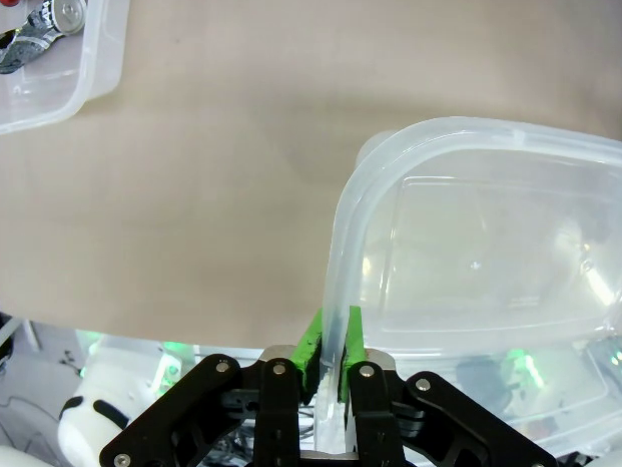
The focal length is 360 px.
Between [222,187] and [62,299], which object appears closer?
[222,187]

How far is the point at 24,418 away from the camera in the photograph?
170.7 cm

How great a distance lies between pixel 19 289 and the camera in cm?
38.2

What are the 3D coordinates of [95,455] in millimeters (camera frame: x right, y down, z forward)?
(-275, 280, 342)

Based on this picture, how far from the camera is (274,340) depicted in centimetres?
41.7

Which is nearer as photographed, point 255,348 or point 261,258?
point 261,258

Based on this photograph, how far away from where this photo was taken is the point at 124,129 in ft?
1.050

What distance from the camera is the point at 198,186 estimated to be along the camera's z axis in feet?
1.131

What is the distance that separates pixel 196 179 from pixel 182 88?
0.296 ft

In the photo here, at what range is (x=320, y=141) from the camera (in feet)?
1.094

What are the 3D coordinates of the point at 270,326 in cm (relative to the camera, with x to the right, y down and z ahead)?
(-4.6, 10.6, 40.8)

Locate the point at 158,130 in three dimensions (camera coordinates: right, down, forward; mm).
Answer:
(-148, -100, 322)

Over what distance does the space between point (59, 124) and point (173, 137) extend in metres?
0.140

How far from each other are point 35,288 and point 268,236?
33.2cm

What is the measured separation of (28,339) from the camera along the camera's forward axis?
4.746 ft

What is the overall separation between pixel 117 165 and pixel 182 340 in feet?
0.718

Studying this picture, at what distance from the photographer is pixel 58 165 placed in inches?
12.89

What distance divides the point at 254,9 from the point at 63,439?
22.09 inches

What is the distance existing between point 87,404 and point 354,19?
56.6cm

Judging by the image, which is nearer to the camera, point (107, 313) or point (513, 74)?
point (513, 74)

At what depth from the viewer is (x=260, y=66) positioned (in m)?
0.306
